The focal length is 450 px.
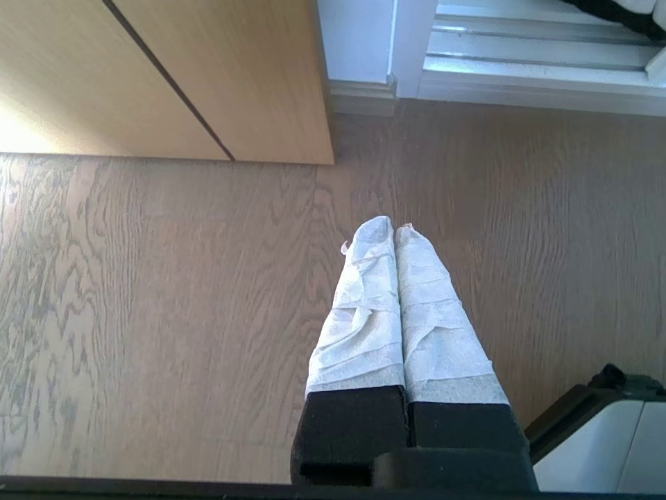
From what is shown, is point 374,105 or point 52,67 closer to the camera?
point 52,67

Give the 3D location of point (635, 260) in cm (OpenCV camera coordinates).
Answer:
(47.1, 1.6, 68.2)

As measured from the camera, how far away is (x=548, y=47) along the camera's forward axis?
2.177ft

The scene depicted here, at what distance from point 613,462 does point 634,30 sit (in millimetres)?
551

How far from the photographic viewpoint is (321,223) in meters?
0.713

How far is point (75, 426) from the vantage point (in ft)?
2.246

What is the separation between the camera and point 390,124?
0.732 metres

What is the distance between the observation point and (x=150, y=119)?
22.53 inches

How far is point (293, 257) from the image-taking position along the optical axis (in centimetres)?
70.7

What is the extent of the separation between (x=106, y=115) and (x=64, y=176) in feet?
0.753

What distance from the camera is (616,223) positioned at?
0.692 m

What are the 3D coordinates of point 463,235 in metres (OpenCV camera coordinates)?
(0.204, -0.022, 0.701)

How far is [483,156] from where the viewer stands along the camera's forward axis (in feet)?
2.354

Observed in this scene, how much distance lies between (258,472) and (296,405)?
0.113 meters

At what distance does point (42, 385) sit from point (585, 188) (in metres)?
0.899

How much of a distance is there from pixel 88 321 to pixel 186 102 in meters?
0.395

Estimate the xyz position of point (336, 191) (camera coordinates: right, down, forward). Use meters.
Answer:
(0.005, -0.093, 0.719)

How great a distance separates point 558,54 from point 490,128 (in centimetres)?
13.9

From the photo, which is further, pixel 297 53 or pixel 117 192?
pixel 117 192

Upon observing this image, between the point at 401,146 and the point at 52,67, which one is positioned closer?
the point at 52,67

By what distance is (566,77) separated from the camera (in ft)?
2.162
